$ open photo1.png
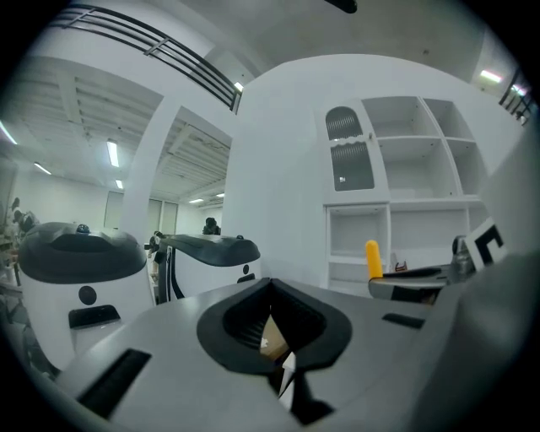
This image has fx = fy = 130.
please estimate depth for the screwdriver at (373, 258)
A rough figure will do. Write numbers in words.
six inches
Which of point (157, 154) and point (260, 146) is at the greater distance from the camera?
point (260, 146)
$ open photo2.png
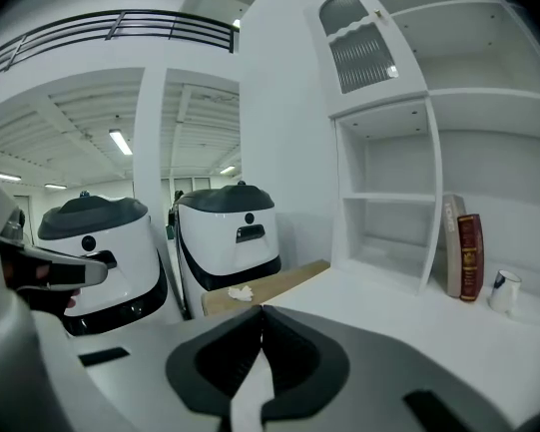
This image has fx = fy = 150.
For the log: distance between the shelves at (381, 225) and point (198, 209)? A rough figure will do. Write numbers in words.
thirty-one inches
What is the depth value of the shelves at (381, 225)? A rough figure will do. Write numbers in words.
twenty-two inches
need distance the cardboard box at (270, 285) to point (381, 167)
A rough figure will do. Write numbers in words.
twenty-six inches
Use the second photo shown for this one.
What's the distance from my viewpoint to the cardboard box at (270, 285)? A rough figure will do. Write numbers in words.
twenty-one inches
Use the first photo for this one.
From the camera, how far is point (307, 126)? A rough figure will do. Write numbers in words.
thirty-eight inches
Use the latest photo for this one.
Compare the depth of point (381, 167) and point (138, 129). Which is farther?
point (138, 129)
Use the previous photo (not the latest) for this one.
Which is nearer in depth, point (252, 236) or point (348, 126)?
point (348, 126)
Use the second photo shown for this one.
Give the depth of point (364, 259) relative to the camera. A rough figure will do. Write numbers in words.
twenty-one inches
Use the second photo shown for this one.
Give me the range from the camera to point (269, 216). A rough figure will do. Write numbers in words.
thirty-three inches
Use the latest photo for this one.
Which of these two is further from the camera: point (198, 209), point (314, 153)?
point (314, 153)
